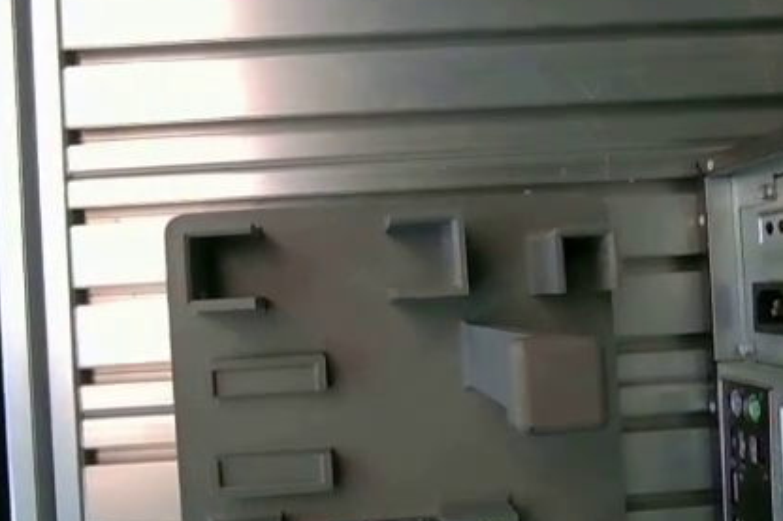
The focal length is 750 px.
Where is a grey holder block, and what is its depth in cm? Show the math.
Pixel: (541, 375)
Edges: (533, 333), (533, 433)
Apparent size = 433 - 333 = 100 px
Physical size ≈ 3.0 cm
Distance from the camera = focal length · physical size / apparent size = 750 · 3.0 / 100 = 22.5 cm
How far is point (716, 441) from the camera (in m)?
0.373
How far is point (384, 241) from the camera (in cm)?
36.6
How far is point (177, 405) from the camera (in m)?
0.362
